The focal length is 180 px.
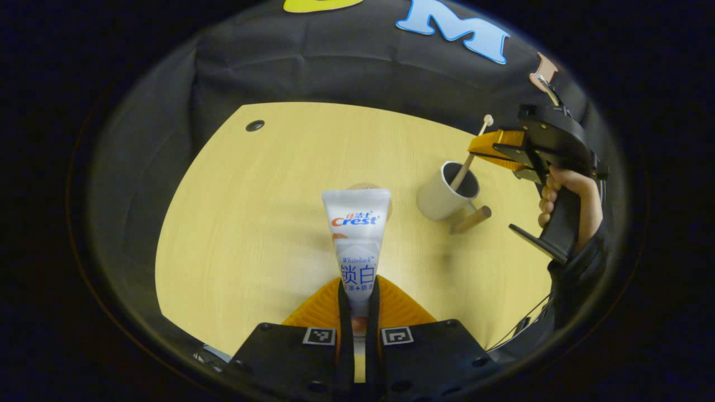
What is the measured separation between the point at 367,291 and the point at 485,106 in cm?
93.9

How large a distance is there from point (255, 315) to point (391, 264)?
276 millimetres

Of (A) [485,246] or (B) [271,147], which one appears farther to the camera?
(B) [271,147]

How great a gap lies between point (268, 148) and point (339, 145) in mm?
200

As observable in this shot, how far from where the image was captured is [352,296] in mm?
104

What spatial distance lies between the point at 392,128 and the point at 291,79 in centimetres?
53.9

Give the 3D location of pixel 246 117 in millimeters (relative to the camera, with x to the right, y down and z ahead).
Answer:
(-422, -368, 502)

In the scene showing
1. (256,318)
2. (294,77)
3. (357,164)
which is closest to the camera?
(256,318)

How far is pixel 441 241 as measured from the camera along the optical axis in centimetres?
33.9

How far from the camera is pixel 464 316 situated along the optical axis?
0.251 meters

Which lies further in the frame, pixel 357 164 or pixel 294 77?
pixel 294 77

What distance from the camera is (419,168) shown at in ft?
1.440

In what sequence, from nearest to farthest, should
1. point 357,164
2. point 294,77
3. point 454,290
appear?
point 454,290 < point 357,164 < point 294,77

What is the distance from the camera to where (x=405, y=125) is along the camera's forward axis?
55.4 cm

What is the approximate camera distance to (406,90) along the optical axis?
0.589 m

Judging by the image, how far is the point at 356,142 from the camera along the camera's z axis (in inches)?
18.48

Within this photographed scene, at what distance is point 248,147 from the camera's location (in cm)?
41.9

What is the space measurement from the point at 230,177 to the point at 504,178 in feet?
2.830

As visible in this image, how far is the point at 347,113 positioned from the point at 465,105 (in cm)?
55.3

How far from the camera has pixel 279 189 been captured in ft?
1.177

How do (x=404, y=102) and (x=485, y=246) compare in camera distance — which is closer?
(x=485, y=246)

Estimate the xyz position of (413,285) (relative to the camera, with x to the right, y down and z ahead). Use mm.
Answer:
(102, 172, 283)

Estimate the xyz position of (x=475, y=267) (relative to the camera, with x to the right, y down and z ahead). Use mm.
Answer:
(267, 167, 312)
